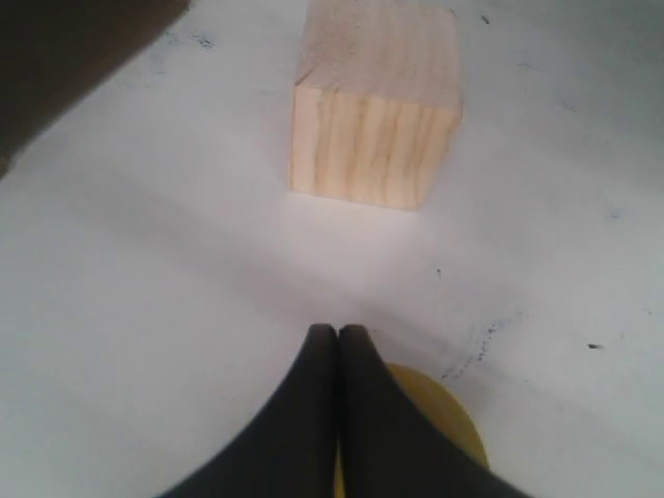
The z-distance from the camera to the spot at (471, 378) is 19.6 cm.
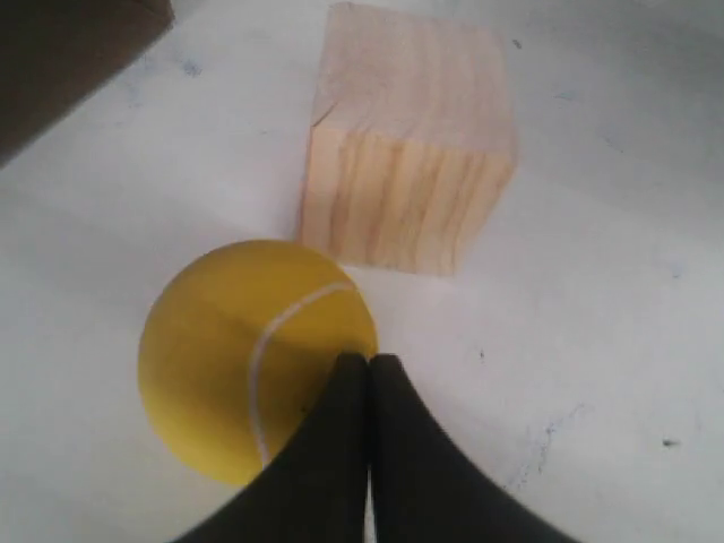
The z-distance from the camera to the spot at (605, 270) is 22.9 cm.
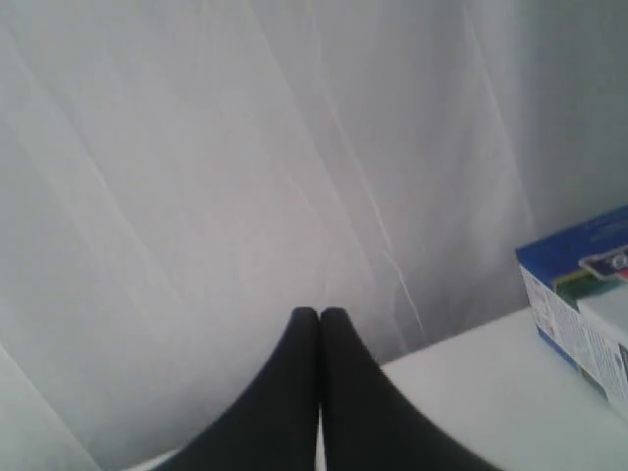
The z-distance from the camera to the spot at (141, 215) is 64.2 cm.
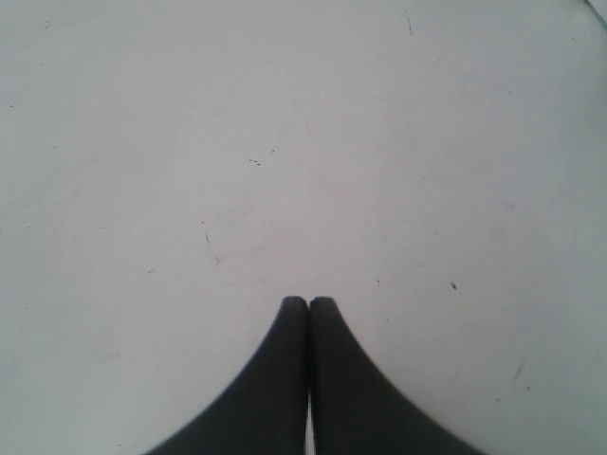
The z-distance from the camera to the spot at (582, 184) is 30.6 cm.
